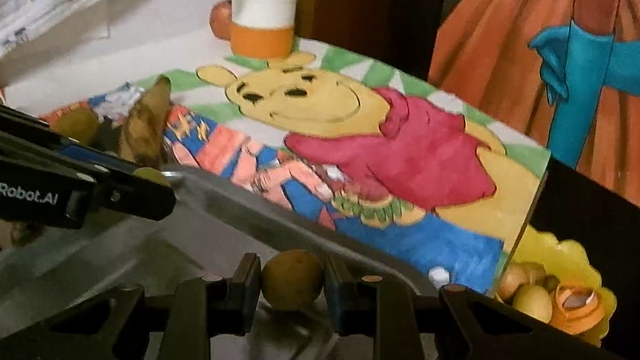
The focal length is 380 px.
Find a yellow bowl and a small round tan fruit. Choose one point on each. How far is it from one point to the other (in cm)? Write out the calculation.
Yellow bowl: pixel (566, 260), depth: about 44.1 cm
Small round tan fruit: pixel (291, 277), depth: about 12.3 cm
Difference across the image: about 41.4 cm
Depth difference = 44.1 - 12.3 = 31.8 cm
Straight-line distance = sqrt(difference across the image^2 + depth difference^2) = sqrt(41.4^2 + 31.8^2) = 52.2 cm
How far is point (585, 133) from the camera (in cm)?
46.1
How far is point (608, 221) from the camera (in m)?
0.471
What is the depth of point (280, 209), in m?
0.212
